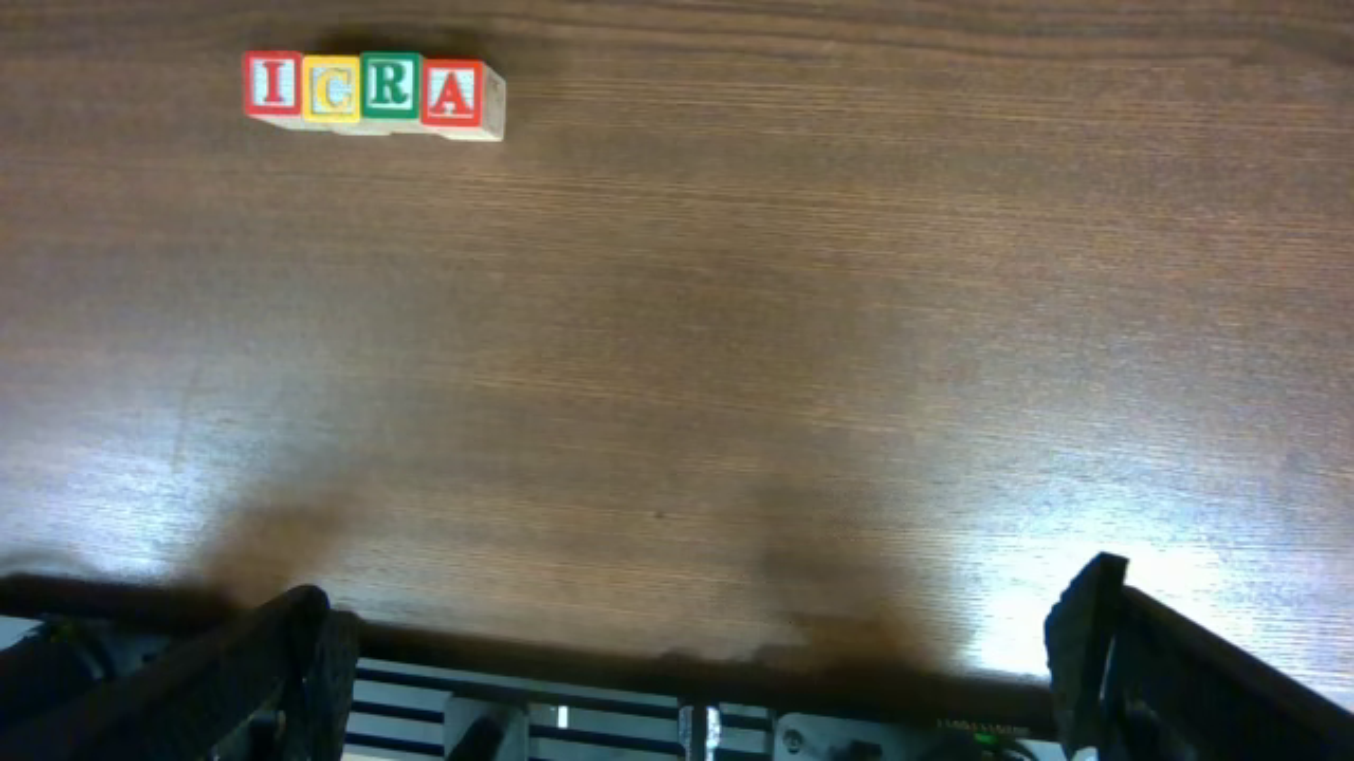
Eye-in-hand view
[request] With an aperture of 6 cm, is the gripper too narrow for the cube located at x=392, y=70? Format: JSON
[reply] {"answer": false}
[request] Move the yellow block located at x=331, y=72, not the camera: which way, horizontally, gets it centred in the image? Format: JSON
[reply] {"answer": "right"}
